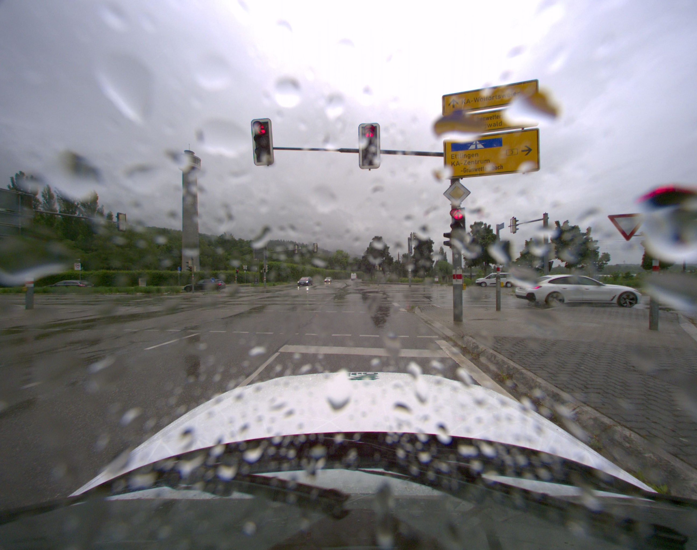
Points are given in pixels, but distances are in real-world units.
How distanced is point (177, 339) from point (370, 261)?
4871cm

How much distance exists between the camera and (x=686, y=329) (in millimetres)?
6988

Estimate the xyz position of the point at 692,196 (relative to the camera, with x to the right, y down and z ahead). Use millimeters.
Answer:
(8257, -1847, 6361)

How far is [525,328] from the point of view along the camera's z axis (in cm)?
675

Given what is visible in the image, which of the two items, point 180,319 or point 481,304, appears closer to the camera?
point 180,319

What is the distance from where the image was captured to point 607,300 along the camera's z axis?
11.5m

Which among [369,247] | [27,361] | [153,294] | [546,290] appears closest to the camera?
[546,290]

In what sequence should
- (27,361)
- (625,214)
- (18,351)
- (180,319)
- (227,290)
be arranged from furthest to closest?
(227,290)
(27,361)
(180,319)
(625,214)
(18,351)

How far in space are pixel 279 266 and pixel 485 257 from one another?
4622cm

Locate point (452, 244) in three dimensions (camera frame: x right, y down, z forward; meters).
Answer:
(3.01, -0.87, 7.94)

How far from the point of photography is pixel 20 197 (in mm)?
13622

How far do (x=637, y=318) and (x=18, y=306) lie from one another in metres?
28.9

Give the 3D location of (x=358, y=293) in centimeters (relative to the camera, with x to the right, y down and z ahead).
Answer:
(40, 155, 2063)

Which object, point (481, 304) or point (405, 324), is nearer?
point (405, 324)

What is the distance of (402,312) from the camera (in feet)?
33.0

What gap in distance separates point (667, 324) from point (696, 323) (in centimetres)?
198

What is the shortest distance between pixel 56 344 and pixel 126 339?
141 centimetres

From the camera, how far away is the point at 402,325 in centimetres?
756

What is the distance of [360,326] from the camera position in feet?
24.6

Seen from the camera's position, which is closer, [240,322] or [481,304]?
[240,322]

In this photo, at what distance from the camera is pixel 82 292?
2736 centimetres

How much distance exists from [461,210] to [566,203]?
9.96ft

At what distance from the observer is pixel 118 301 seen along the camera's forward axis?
27016 mm
